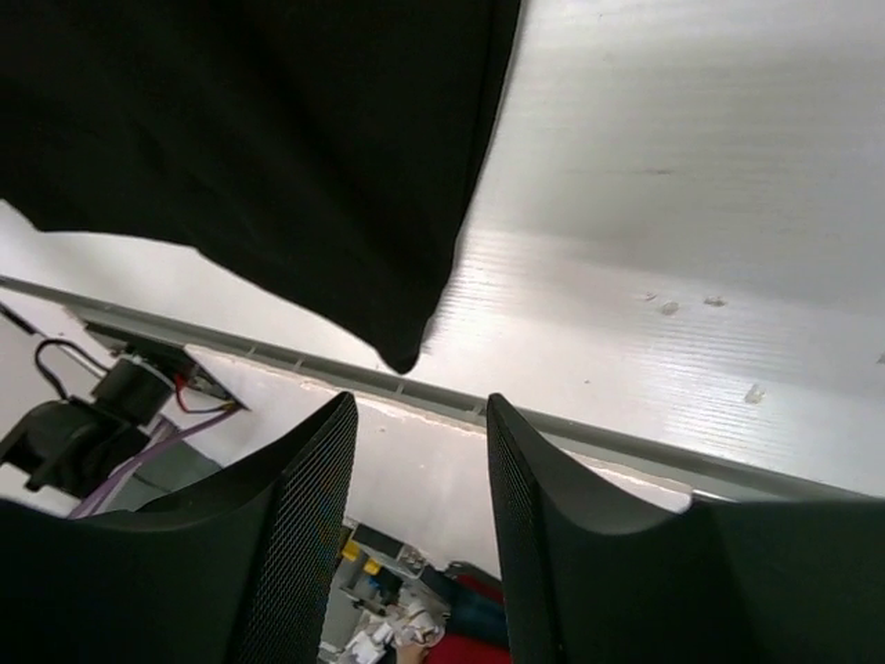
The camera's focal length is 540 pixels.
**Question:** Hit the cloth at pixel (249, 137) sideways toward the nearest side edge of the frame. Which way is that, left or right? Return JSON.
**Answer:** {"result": "left"}

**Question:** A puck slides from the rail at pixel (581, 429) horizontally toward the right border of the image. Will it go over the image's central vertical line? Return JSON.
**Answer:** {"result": "no"}

